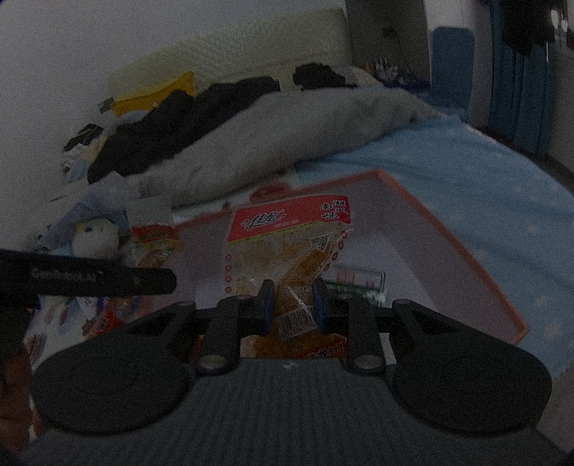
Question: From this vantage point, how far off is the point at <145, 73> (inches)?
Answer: ~58.6 inches

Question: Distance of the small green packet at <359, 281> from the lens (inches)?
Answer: ~12.9 inches

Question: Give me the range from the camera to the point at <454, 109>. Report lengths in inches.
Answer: ~50.1 inches

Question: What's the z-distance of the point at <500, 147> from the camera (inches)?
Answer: ~23.2 inches

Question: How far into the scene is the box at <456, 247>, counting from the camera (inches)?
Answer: ~9.1 inches

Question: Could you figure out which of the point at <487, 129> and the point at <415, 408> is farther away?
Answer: the point at <487, 129>

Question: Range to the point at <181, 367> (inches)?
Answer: ~2.0 inches

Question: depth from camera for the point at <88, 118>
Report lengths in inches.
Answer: ~64.1 inches

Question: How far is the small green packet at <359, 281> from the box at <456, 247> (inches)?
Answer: ~5.3 inches

